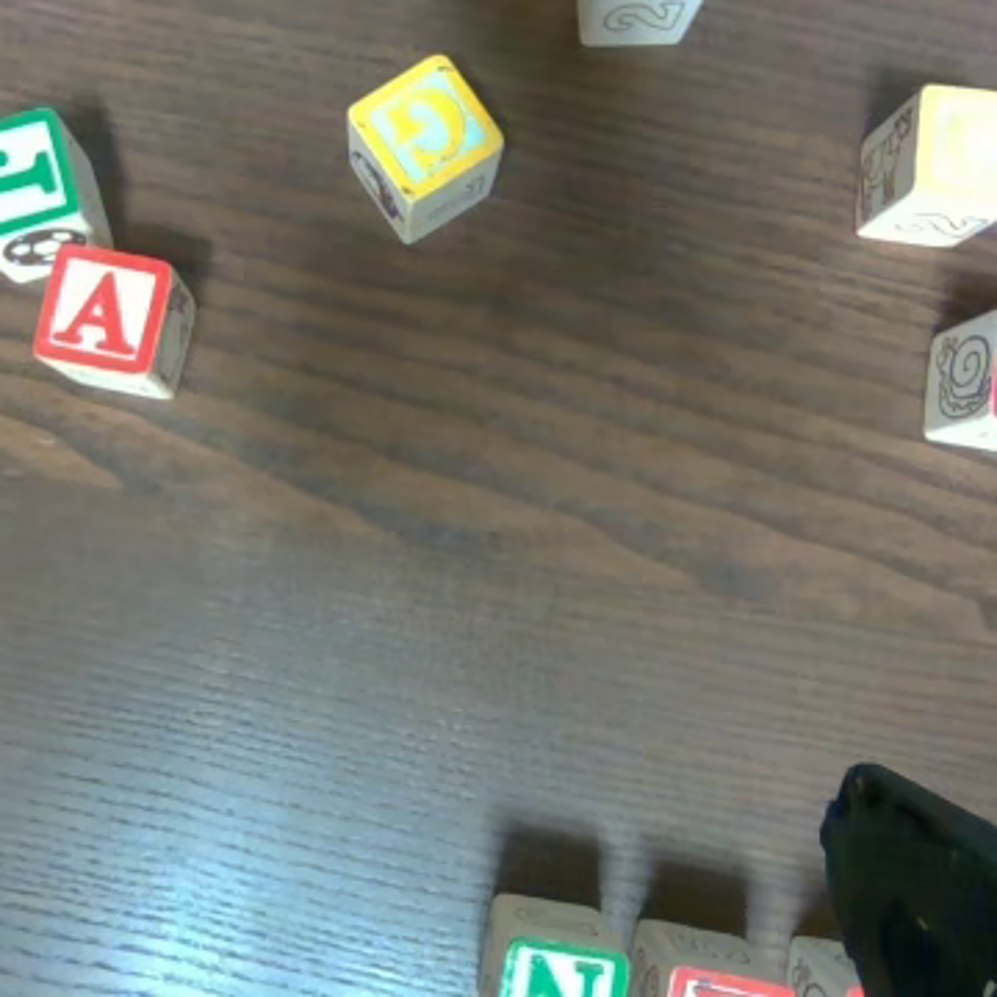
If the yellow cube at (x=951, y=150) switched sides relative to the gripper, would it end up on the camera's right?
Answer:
No
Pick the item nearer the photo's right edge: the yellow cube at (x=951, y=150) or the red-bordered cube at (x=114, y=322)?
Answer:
The yellow cube
